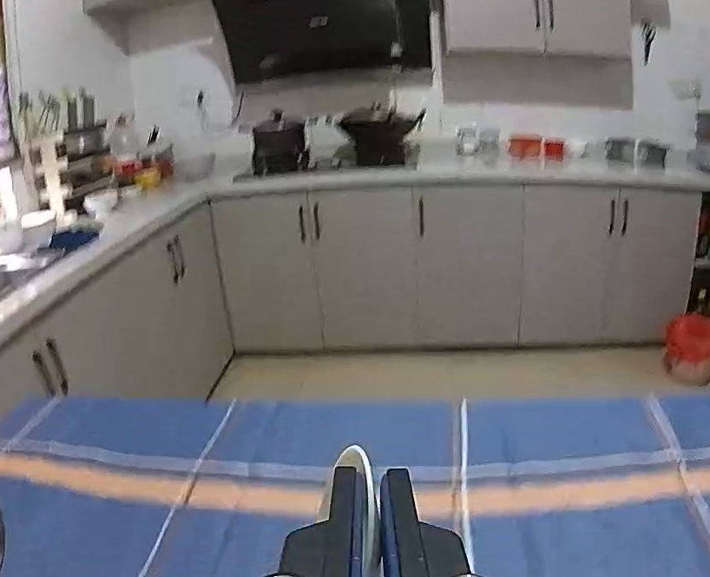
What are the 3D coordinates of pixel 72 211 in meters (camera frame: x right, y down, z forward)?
(-1.011, -0.298, 1.716)

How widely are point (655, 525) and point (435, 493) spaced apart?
0.550 ft

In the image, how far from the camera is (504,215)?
1.933 metres

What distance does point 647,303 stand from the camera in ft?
6.528

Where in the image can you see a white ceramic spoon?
(357, 455)

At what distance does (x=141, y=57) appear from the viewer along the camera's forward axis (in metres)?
2.347

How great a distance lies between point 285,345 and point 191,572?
1936 millimetres

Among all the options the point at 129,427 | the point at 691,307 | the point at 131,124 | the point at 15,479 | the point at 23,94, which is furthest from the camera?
the point at 131,124

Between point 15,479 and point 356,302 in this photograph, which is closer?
point 15,479

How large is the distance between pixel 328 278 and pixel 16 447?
1.681m

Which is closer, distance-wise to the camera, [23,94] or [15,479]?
[15,479]

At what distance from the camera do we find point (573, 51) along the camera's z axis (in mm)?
1919

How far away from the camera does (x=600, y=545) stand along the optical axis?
0.985 feet

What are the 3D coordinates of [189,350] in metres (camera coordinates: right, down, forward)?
(-0.579, 0.211, 1.795)

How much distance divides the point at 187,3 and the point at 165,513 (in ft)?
8.291

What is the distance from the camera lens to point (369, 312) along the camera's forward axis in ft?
7.022

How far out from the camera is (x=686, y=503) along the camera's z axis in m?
0.318

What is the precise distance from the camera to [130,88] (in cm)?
239.2
